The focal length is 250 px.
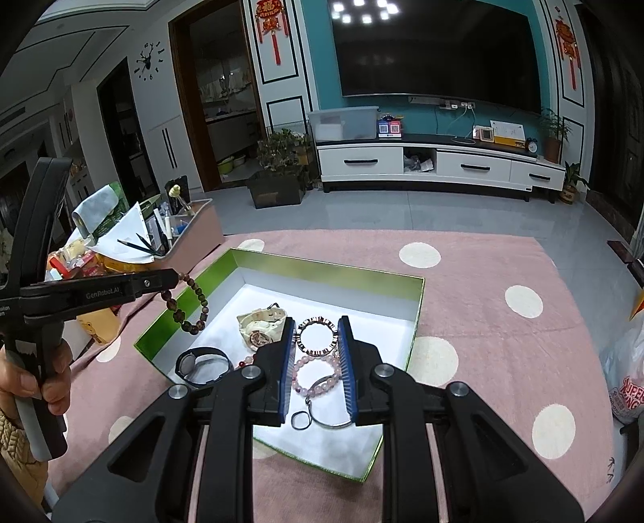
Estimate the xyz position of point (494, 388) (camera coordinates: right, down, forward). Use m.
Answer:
(0.189, 0.137, 0.190)

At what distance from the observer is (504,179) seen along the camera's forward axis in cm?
135.8

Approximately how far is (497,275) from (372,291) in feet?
0.737

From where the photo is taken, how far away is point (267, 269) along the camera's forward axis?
344 millimetres

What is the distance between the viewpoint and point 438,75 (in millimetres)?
1265

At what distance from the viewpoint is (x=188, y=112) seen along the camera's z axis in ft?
6.396

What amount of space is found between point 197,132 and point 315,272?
103.93 inches

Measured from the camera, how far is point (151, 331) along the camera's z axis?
9.51 inches

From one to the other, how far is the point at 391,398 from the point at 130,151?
4.416 m

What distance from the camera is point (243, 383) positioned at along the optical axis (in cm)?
7.1

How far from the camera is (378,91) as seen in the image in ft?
4.860

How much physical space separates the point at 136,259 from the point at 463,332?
538mm

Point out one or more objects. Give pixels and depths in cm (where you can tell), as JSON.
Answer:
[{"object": "cream watch", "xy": [261, 326], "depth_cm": 26.6}, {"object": "pink dotted cloth", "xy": [503, 362], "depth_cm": 21.0}, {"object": "black band", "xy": [201, 365]}, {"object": "pink bead bracelet", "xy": [316, 376]}, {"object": "dark-and-white ring bracelet", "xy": [316, 337]}, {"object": "brown bead bracelet", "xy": [187, 303]}]

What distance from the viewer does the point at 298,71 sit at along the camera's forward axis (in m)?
1.532

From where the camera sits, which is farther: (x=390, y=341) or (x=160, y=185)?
(x=160, y=185)

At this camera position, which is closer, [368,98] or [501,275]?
[501,275]

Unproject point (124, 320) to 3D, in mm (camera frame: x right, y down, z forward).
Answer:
(-357, 109, 341)

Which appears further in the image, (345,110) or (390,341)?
(345,110)
